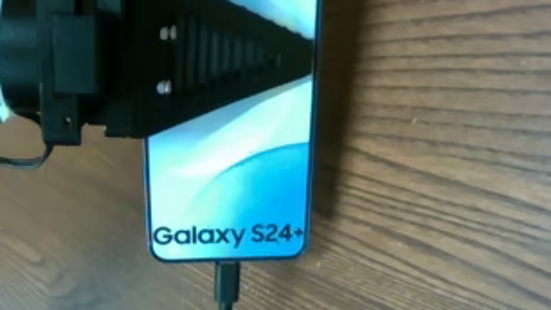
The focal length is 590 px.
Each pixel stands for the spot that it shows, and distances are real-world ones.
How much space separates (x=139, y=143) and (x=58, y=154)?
0.124 metres

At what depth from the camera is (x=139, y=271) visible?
409 mm

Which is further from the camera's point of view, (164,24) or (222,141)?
(222,141)

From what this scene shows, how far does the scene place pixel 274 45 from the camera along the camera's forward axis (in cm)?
23.8

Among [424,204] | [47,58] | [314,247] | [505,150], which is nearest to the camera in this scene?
[47,58]

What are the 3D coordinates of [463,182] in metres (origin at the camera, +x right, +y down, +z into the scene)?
(0.078, 0.012, 0.252)

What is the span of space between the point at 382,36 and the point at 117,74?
0.128 meters

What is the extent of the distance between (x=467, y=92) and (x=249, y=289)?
162 millimetres

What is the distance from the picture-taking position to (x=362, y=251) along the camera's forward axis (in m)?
0.283

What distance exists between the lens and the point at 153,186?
0.825 ft

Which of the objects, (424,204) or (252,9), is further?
(424,204)

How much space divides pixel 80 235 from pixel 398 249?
0.970 feet

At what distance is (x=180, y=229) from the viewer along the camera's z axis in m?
0.258

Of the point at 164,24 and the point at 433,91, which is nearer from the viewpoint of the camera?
the point at 164,24

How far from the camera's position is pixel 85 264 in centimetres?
46.1

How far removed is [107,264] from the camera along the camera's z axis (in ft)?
1.442

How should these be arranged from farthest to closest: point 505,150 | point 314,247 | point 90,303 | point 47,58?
point 90,303
point 314,247
point 505,150
point 47,58

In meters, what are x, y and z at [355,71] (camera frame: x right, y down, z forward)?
(0.038, -0.040, 0.292)

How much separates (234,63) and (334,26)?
8.6cm

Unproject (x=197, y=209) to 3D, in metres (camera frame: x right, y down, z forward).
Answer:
(-0.035, 0.025, 0.257)

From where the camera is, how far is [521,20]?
240mm

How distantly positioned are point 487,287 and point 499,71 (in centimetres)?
8.8

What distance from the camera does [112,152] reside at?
438mm
